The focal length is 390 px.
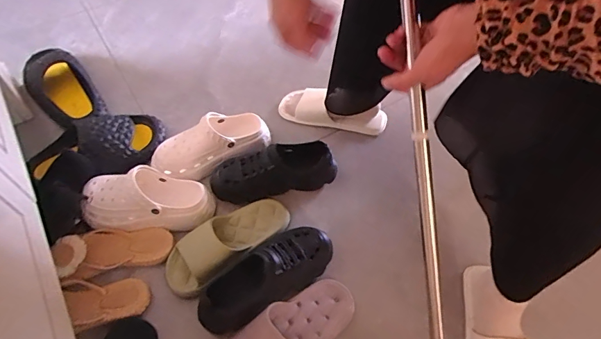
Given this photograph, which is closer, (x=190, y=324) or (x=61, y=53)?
(x=190, y=324)

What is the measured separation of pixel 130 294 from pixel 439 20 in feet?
2.171

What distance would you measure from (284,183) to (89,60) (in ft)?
2.325

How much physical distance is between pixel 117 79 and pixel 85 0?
0.449 m

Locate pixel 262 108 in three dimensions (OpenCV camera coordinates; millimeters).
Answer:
(-95, -153, 994)

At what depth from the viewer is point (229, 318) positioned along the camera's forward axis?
0.657 m

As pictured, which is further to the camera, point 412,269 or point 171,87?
point 171,87

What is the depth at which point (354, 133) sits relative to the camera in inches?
38.01

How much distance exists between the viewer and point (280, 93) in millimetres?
1012

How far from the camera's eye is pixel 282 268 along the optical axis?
0.664 meters

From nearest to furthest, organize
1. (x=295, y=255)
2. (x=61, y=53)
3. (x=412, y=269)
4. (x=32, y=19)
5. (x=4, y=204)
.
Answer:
(x=295, y=255), (x=412, y=269), (x=4, y=204), (x=61, y=53), (x=32, y=19)

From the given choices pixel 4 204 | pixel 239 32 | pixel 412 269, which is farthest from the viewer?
pixel 239 32

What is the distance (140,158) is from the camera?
858 millimetres

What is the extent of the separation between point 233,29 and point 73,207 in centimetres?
67.4

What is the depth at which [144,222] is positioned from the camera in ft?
2.537

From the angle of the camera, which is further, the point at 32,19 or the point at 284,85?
the point at 32,19

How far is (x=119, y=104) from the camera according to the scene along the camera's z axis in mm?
986

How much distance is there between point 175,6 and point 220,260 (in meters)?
0.891

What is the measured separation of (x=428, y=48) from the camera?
0.418 meters

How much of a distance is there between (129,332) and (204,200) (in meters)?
0.261

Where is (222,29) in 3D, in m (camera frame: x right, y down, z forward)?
(-0.233, -0.418, 1.176)

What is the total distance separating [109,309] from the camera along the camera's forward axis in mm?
683

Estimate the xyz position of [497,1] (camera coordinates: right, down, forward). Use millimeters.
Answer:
(170, -145, 340)
